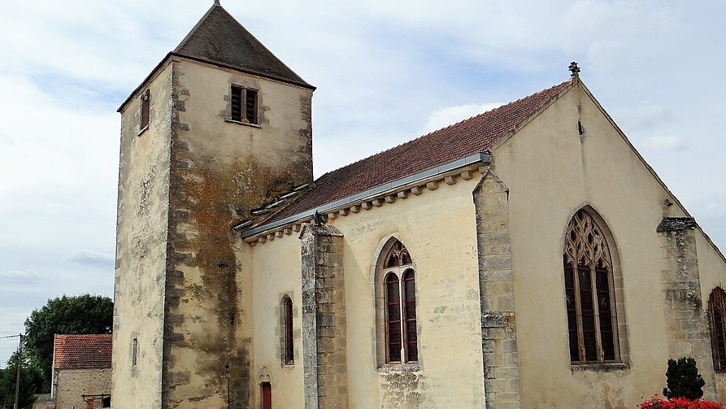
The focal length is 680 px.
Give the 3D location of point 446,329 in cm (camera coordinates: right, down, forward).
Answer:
(164, 245, 1329)

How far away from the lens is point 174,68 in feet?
65.9

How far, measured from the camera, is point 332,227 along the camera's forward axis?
54.7 ft

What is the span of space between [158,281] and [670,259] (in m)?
13.2

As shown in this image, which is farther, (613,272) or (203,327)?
(203,327)

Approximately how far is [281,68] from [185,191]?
5.81m

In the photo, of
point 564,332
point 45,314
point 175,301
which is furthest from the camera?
point 45,314

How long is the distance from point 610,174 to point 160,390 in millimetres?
12474

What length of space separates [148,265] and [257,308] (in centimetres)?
339

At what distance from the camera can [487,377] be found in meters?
12.0

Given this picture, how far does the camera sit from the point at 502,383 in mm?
11947

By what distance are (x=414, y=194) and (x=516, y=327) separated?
3550 mm

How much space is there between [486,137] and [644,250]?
16.4ft

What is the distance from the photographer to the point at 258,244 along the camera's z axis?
1957 centimetres

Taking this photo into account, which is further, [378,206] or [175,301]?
[175,301]

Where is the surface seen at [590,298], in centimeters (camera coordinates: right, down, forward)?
(495, 205, 1465)

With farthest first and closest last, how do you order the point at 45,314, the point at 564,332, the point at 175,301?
the point at 45,314 → the point at 175,301 → the point at 564,332

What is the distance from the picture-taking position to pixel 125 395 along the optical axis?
20.0m

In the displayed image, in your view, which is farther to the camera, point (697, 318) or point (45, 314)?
point (45, 314)

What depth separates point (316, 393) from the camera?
15.1 metres

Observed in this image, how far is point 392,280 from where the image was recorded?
15.1 meters

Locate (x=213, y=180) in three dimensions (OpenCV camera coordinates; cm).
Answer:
(-433, -68, 1998)

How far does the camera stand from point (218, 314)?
19121 millimetres
